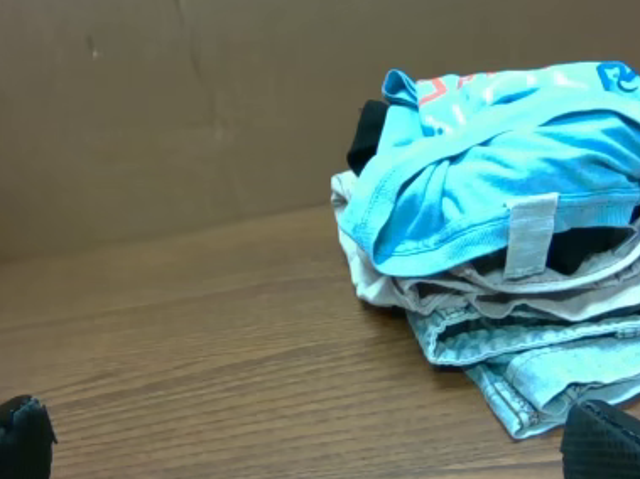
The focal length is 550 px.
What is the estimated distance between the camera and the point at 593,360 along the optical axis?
0.310 metres

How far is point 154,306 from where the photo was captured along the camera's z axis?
512 millimetres

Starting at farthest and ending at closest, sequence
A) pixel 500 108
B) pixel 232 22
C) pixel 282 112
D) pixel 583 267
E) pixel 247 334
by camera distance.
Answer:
1. pixel 282 112
2. pixel 232 22
3. pixel 247 334
4. pixel 500 108
5. pixel 583 267

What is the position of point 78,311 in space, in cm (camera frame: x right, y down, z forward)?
(-23.6, 7.0, 53.1)

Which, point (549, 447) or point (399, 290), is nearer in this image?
point (549, 447)

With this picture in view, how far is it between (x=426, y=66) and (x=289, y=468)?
0.411 m

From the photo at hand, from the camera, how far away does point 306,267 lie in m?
0.520

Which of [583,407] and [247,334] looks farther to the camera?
[247,334]

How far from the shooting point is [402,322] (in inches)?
16.43

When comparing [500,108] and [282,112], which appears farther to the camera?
[282,112]

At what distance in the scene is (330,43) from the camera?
54.5cm

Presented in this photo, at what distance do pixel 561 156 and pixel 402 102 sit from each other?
0.176m

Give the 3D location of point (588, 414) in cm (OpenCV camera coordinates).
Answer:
(4.3, 2.8, 8.9)

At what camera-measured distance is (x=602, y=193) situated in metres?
0.304

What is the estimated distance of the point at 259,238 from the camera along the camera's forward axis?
1.960ft

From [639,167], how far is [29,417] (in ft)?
1.053

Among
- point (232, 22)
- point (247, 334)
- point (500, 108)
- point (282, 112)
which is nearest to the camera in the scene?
point (500, 108)

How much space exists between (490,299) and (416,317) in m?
0.054

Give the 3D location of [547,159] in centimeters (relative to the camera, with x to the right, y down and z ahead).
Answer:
(12.3, -4.4, 29.8)

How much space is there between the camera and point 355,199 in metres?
0.355

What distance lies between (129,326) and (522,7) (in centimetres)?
48.0

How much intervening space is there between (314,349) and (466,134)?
0.188m

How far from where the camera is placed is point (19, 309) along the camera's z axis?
0.559 m
